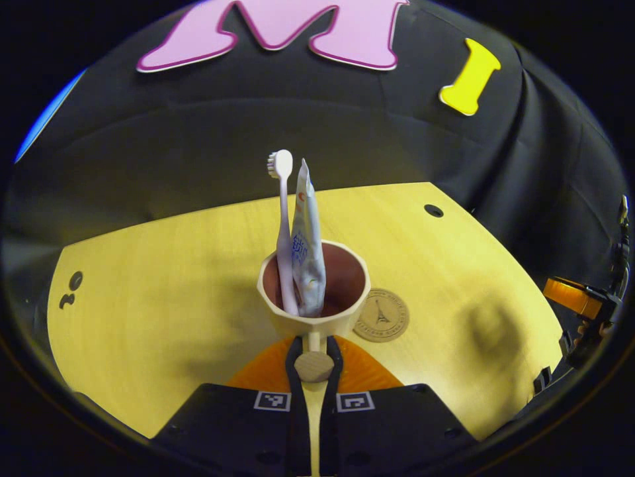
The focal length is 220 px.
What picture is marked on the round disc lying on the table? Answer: A tower
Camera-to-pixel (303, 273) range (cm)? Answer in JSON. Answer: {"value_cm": 13.5}
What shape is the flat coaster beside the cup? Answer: Round
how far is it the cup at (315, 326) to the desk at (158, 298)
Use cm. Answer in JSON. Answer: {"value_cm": 25.8}
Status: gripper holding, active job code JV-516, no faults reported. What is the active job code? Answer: JV-516
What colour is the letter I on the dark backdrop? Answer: Yellow
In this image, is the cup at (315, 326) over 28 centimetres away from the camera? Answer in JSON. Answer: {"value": false}
